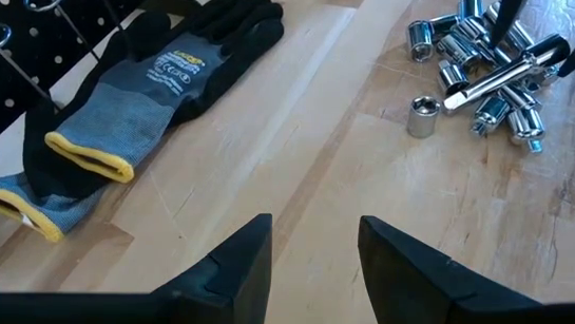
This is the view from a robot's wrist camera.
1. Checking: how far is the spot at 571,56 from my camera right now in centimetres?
19.1 cm
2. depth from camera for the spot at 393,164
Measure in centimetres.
20.6 cm
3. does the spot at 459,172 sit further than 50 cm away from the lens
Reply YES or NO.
NO
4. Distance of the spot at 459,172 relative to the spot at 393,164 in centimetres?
3.6 cm
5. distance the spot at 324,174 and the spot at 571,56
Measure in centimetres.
14.8 cm
